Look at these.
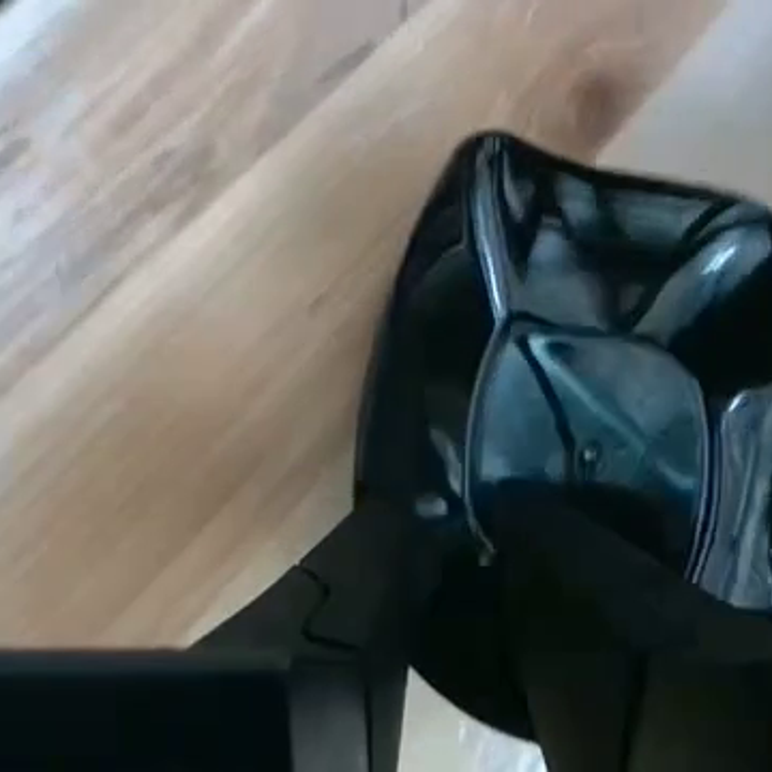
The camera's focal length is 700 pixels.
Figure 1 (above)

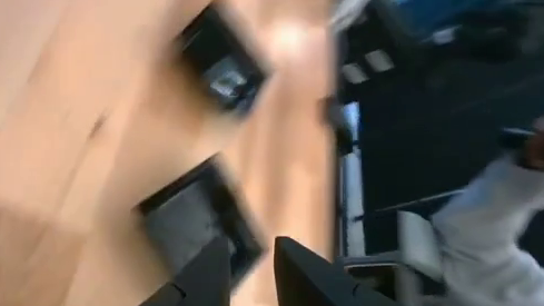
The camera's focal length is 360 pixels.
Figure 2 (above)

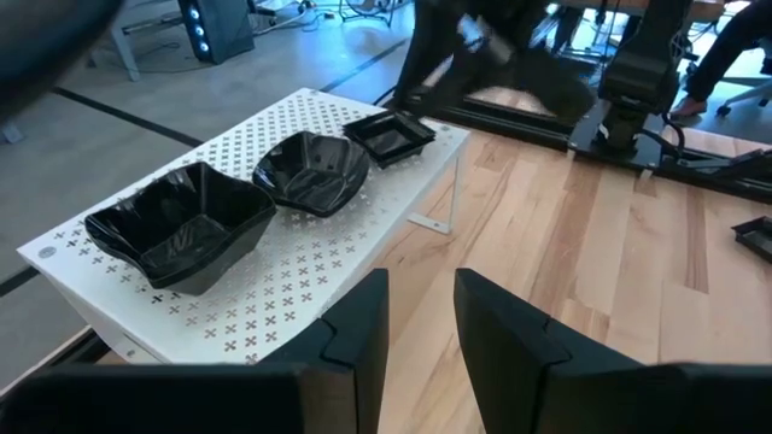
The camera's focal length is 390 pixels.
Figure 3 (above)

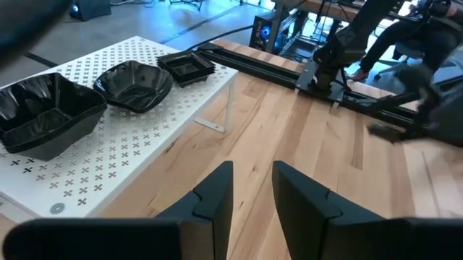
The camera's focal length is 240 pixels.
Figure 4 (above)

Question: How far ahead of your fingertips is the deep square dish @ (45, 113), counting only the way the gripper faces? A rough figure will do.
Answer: 141 millimetres

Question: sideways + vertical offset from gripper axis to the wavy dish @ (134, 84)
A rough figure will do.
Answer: left 141 millimetres, up 9 millimetres

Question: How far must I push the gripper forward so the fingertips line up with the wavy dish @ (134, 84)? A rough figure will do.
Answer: 216 millimetres

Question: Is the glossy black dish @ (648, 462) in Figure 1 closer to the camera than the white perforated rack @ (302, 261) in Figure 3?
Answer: yes

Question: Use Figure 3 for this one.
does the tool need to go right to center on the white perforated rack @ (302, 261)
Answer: no

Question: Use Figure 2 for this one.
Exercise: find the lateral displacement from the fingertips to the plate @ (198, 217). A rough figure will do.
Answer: left 22 millimetres

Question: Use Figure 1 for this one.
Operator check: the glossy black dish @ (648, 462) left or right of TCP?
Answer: right

